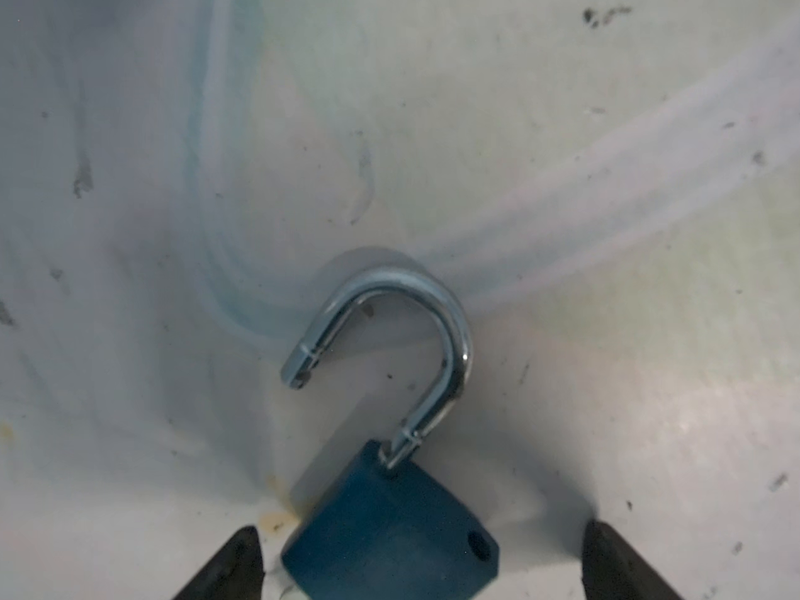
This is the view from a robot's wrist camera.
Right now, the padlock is 0.7 centimeters from the gripper tips.
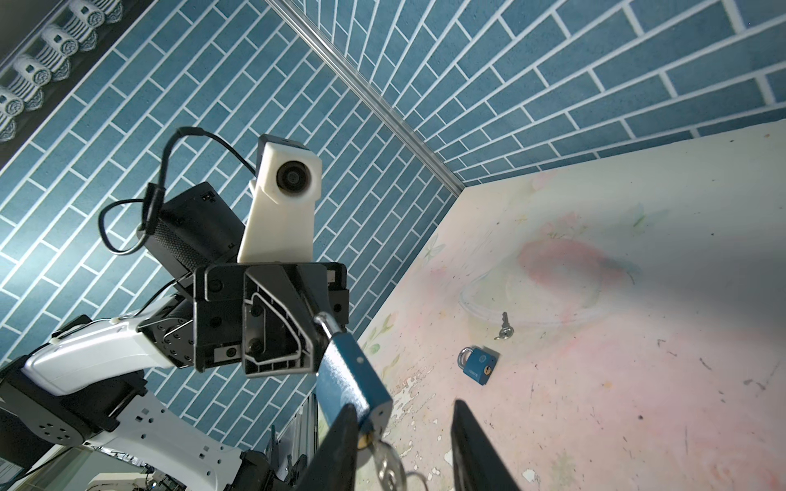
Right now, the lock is 30.4 centimeters from the gripper tips.
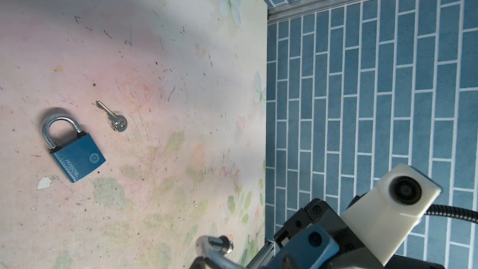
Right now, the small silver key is 23.7 centimeters from the gripper tips.
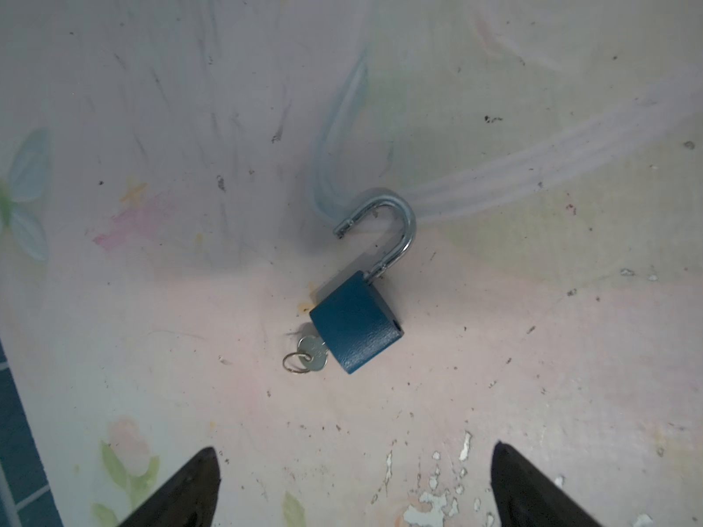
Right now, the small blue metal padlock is 6.3 centimeters from the gripper tips.
